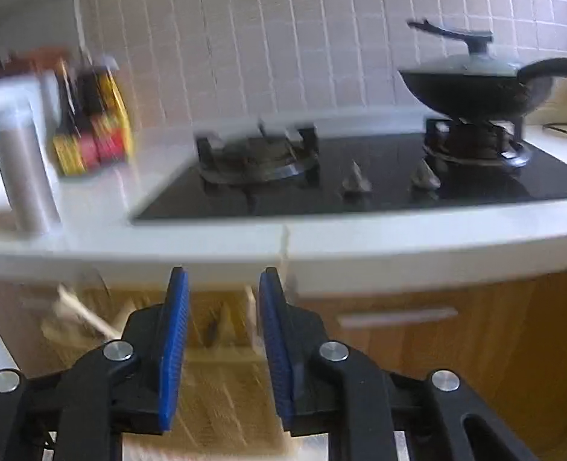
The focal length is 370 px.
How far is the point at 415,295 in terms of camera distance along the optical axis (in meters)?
0.393

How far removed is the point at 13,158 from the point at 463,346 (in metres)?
0.651

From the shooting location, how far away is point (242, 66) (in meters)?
0.839

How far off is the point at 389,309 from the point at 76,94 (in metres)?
0.772

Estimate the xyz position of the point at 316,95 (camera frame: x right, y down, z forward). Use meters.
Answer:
(0.086, -0.322, 0.859)

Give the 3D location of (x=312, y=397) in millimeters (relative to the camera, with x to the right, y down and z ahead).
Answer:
(7, 35, 74)

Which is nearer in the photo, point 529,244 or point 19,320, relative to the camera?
point 529,244

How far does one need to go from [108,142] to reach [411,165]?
66.1 cm

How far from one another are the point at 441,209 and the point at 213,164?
40.5cm

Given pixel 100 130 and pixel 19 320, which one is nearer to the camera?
pixel 19 320

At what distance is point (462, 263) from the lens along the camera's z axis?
36.2cm

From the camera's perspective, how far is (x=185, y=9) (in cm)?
77.9

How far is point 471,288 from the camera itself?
0.390 metres

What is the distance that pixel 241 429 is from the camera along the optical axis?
0.832 feet

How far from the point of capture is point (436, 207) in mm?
437

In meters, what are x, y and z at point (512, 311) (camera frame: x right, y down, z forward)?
(0.298, 0.110, 0.407)

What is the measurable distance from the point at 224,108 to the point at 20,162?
0.571 meters

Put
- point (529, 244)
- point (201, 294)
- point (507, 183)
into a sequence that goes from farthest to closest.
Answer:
point (507, 183), point (529, 244), point (201, 294)

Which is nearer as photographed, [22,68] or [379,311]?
[379,311]

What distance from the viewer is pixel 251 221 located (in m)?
0.455

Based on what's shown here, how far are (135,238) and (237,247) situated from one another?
141 millimetres

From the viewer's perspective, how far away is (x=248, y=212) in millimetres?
482

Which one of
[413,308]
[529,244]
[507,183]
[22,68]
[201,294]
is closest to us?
[201,294]
